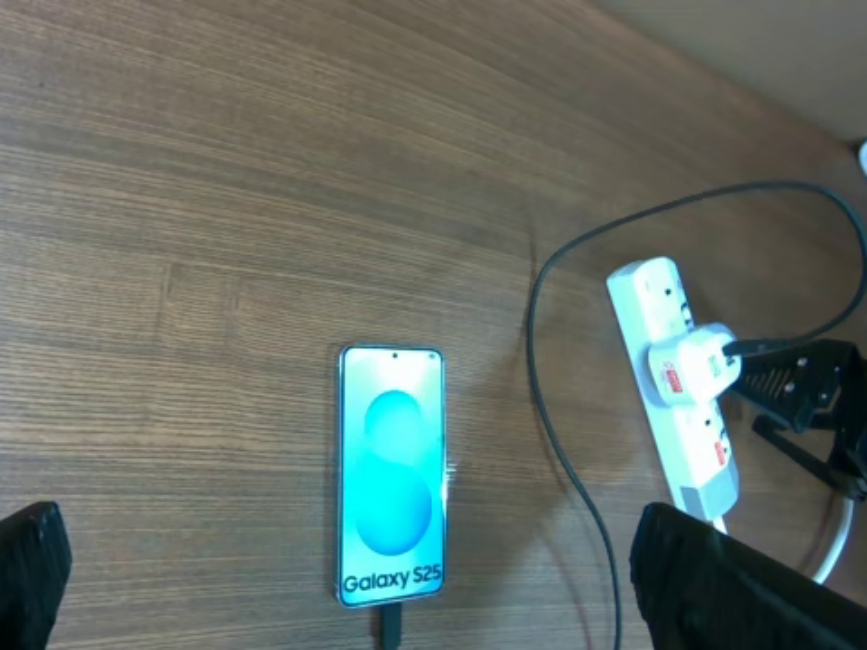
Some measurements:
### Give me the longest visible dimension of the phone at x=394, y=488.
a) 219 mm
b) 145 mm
b

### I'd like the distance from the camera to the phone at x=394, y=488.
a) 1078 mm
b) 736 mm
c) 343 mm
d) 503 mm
c

